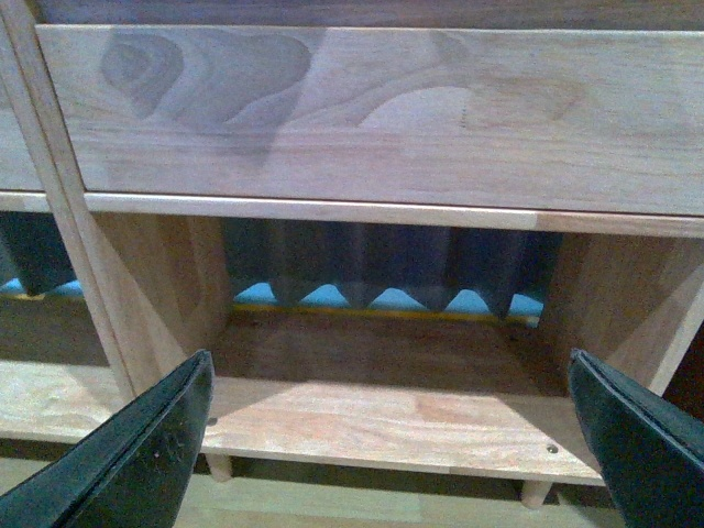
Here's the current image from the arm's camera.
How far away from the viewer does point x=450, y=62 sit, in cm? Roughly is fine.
30 cm
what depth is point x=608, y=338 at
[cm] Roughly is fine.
53 cm
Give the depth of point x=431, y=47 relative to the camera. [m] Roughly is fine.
0.30 m
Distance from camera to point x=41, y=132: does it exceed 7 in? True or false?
true
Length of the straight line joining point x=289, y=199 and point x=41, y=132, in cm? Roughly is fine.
21 cm
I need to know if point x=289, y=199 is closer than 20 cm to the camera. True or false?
false
